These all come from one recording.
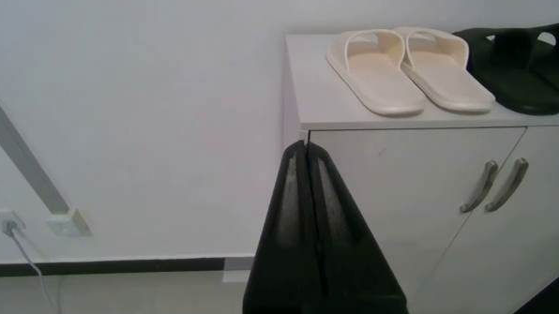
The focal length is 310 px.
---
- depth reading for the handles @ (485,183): 34.1 cm.
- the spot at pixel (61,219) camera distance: 66.4 cm.
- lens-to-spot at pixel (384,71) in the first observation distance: 33.5 cm.
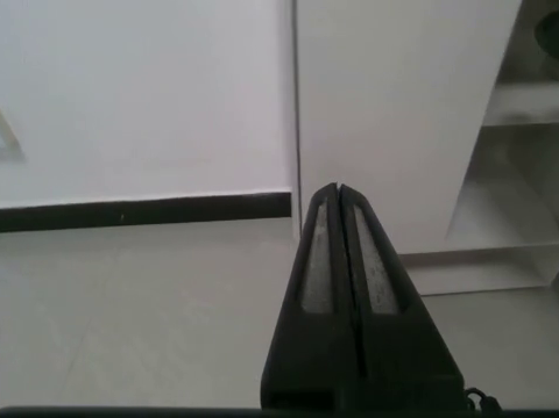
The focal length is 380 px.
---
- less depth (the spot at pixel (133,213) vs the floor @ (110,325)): The floor @ (110,325).
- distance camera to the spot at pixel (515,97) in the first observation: 30.4 cm.
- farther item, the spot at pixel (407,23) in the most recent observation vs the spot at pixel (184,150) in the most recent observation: The spot at pixel (184,150) in the most recent observation.
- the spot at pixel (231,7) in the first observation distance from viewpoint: 44.9 cm.
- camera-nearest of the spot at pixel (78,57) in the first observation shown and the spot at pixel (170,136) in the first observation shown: The spot at pixel (78,57) in the first observation shown.
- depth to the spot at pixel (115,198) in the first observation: 66.0 cm.
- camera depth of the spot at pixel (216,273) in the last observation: 69.1 cm.
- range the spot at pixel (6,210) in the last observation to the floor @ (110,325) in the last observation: 32.8 cm.
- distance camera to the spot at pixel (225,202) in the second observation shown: 75.3 cm.
